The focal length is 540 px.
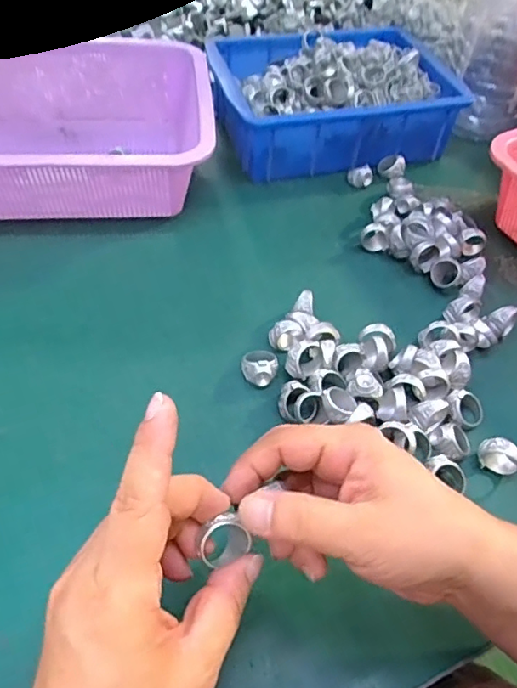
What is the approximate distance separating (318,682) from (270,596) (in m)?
0.05

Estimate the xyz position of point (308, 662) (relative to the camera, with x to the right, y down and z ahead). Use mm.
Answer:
(26, 169, 287)

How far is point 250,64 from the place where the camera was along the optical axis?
1.953ft

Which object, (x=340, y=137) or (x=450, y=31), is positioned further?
(x=450, y=31)

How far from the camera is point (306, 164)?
539 millimetres

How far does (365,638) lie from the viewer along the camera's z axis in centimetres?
29.6

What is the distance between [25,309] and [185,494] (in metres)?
0.26

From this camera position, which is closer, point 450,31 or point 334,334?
point 334,334

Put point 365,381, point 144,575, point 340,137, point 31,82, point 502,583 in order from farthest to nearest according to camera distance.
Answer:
point 31,82, point 340,137, point 365,381, point 502,583, point 144,575

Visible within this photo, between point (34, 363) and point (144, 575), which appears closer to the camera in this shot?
point (144, 575)

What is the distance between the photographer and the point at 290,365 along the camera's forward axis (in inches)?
15.18

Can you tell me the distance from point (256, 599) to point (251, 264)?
0.902ft

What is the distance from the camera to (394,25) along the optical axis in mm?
624

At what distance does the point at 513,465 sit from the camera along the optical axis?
1.146ft

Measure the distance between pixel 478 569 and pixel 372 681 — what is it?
0.10 m

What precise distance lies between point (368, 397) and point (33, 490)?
0.726ft

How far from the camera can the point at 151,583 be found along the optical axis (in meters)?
0.19

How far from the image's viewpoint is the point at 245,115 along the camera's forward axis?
1.634 feet

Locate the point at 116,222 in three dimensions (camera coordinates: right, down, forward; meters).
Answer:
(-0.130, -0.111, 0.492)

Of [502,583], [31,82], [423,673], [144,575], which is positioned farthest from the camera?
[31,82]

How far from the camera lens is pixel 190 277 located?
0.46 meters

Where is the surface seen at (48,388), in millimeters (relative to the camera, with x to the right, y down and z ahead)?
(-149, 32, 382)

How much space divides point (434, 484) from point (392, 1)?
603 mm
